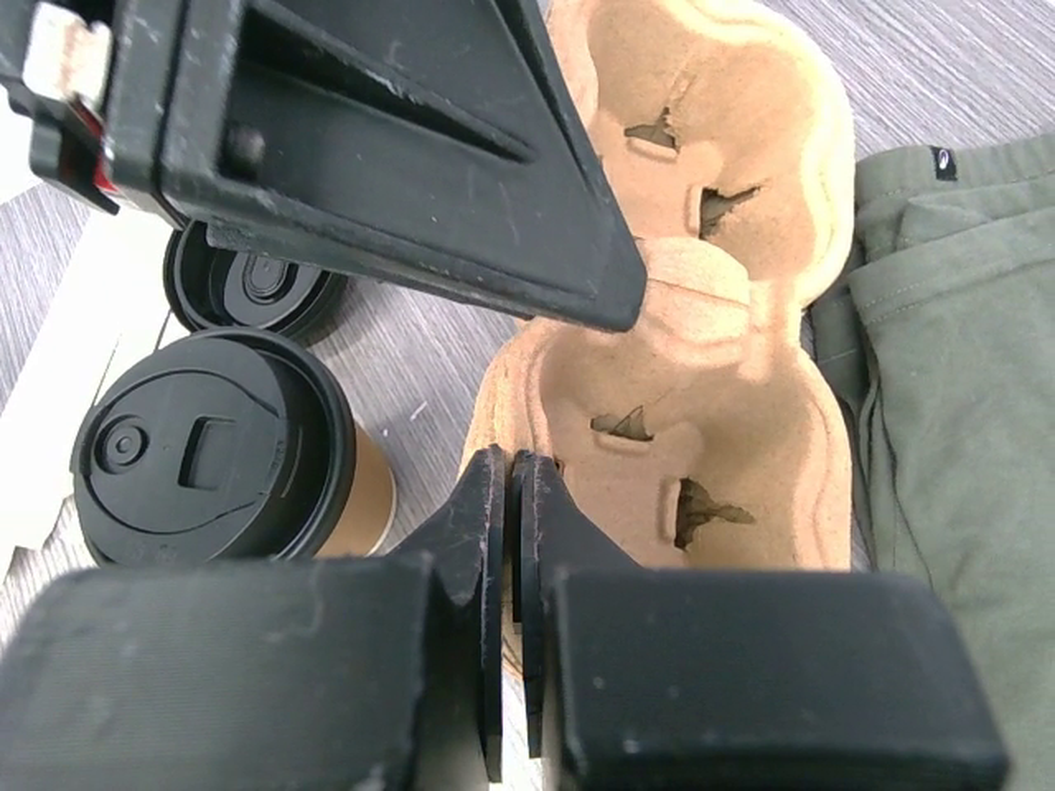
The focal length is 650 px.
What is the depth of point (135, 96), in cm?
6.9
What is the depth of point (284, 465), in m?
0.18
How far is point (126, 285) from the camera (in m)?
0.33
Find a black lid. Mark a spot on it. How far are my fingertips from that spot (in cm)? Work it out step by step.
Where the fingertips would meet: pixel (517, 473), depth ≈ 14.9 cm
Black lid: pixel (215, 454), depth ≈ 18.6 cm
Ahead = object depth − fingertip depth = 18.6 − 14.9 = 3.7 cm
Right of the fingertips ≈ -8.8 cm
Down from the fingertips ≈ -0.1 cm
Total distance = √(ahead² + right² + down²) = √(3.7² + (-8.8)² + (-0.1)²) = 9.5 cm
